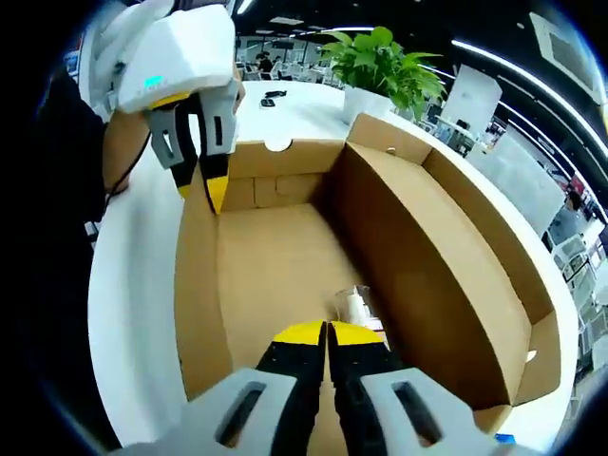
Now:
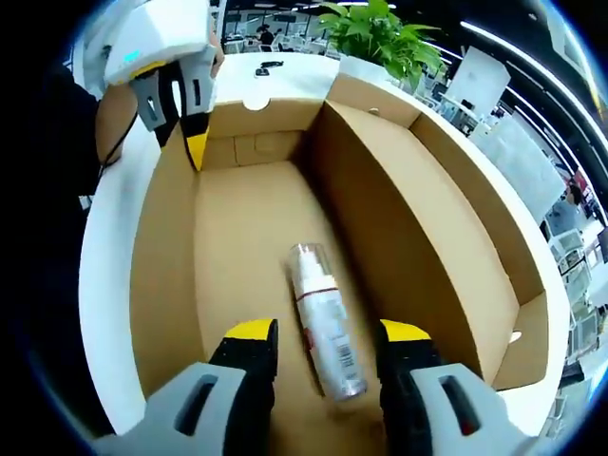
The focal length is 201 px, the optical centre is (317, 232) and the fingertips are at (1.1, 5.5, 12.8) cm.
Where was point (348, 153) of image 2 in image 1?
[370, 195]
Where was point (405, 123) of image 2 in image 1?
[418, 160]
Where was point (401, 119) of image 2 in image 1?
[415, 156]
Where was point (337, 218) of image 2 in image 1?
[363, 261]
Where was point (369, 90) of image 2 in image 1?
[387, 130]
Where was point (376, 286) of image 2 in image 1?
[402, 320]
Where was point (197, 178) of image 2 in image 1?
[216, 221]
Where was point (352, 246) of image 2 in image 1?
[380, 287]
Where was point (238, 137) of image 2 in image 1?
[259, 178]
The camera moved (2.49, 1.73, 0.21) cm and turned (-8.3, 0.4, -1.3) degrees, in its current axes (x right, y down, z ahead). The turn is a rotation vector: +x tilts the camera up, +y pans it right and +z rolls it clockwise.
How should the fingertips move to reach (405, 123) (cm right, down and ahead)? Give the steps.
Same point in image 1: (418, 160)
Lens distortion: large, but it mostly cancels out here
With the camera's turn undone = (418, 160) rotated by (8.3, -0.4, 1.3) degrees = (425, 128)
Disparity in x = 425 - 405 = 20 px
Pixels from centre = 425 - 317 = 108 px
Depth = (focal length * move right - pixels from centre * move ahead) / disparity = (201 * 2.49 - 108 * 0.21) / 20 = (500.49 - 22.68) / 20 = 477.81 / 20 = 23.9 cm
Right of the camera ~ 12.6 cm
Down from the camera ~ -15.8 cm
From the fingertips = (right, down, depth) - fingertips = (12.6, -15.8, 23.9) - (1.1, 5.5, 12.8) = (11.5, -21.3, 11.1) cm
Between the fingers? no
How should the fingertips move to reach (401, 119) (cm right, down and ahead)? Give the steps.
Same point in image 1: (415, 156)
Lens distortion: large, but it mostly cancels out here
With the camera's turn undone = (415, 156) rotated by (8.3, -0.4, 1.3) degrees = (422, 123)
Disparity in x = 422 - 401 = 21 px
Pixels from centre = 422 - 317 = 105 px
Depth = (focal length * move right - pixels from centre * move ahead) / disparity = (201 * 2.49 - 105 * 0.21) / 21 = (500.49 - 22.05) / 21 = 478.44 / 21 = 22.8 cm
Right of the camera ~ 11.5 cm
Down from the camera ~ -15.7 cm
From the fingertips = (right, down, depth) - fingertips = (11.5, -15.7, 22.8) - (1.1, 5.5, 12.8) = (10.4, -21.2, 10.0) cm
Between the fingers? no
